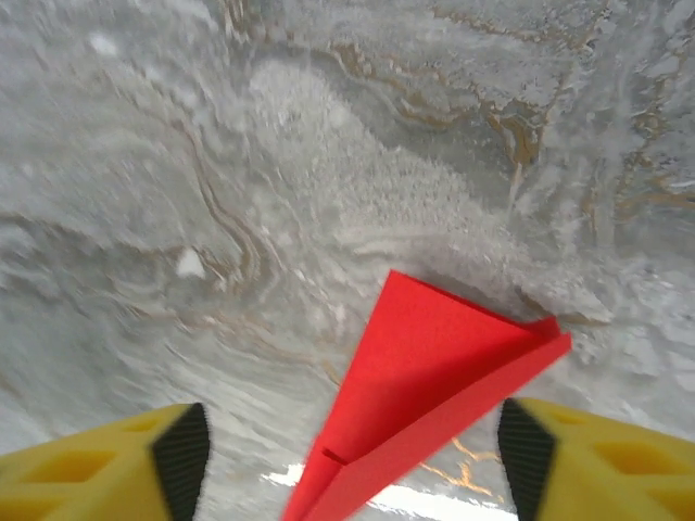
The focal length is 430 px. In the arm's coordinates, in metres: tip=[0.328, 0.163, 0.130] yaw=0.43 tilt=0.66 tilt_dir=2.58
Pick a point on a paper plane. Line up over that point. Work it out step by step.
Paper plane: at (434, 392)
Where the gripper would land: (443, 359)
Error right in the image ≈ -0.004 m
Error up in the image ≈ -0.014 m
Image right, in the arm's axes = (cos(yaw), sin(yaw)) = (cos(0.43), sin(0.43)) = (0.909, 0.417)
Image up, in the arm's axes = (-sin(yaw), cos(yaw)) = (-0.417, 0.909)
Move = error right * image right + error up * image up = -0.004 * (0.909, 0.417) + (-0.014) * (-0.417, 0.909) = (0.002, -0.014) m
New position = tip + move = (0.328, 0.163) + (0.002, -0.014) = (0.330, 0.149) m
Distance to move = sqrt(0.002^2 + (-0.014)^2) = 0.014 m
Lined up before the move (within 0.02 m)? 0.014 < 0.02, so yes
